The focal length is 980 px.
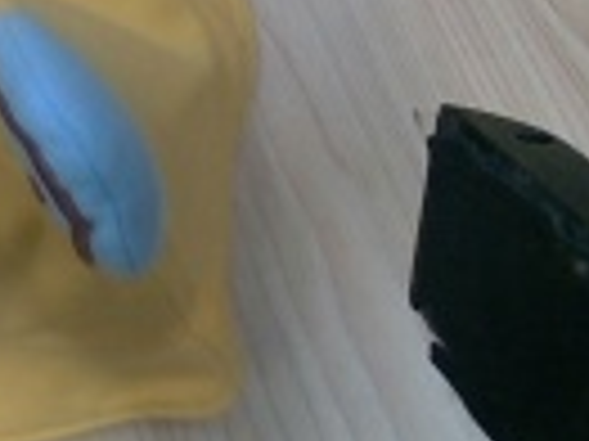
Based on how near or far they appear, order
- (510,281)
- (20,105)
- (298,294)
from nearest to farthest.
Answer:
(510,281), (20,105), (298,294)

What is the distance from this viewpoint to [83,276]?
0.620 ft

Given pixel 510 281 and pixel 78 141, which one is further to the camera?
pixel 78 141

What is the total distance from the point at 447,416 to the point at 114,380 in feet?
0.33

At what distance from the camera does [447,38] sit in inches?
12.15

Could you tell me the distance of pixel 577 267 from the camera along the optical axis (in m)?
0.08

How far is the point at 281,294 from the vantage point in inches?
11.25

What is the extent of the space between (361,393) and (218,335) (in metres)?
0.06

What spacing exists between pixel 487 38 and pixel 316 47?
0.05 metres

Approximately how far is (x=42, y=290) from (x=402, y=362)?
0.13 m

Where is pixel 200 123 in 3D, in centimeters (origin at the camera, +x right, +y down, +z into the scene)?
(-2.0, -2.0, 20.4)

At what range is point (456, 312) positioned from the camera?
0.10m

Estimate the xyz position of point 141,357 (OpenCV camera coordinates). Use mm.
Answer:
(-37, 33, 237)

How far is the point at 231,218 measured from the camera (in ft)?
0.92

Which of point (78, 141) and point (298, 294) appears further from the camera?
point (298, 294)

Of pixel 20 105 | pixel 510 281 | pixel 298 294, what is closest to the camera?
pixel 510 281

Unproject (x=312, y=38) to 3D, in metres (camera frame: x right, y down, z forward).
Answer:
(0.004, -0.054, 0.295)

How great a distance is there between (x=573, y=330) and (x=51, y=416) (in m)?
0.20

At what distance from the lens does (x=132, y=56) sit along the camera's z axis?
0.593 feet

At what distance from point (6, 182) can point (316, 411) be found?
0.14 metres

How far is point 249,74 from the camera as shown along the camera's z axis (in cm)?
27.6

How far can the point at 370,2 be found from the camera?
0.30 meters

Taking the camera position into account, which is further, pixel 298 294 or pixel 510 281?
pixel 298 294
